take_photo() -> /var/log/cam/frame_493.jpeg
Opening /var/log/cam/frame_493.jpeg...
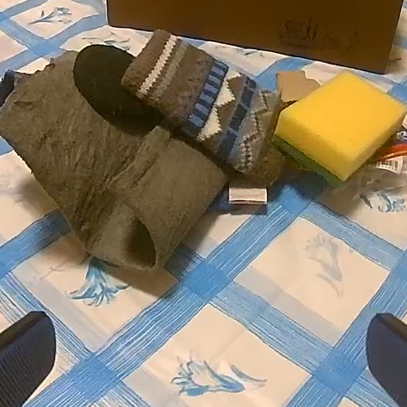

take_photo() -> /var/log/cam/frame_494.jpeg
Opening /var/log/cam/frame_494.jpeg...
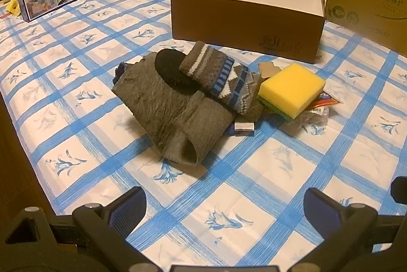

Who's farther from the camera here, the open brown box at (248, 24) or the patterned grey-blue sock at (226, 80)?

open brown box

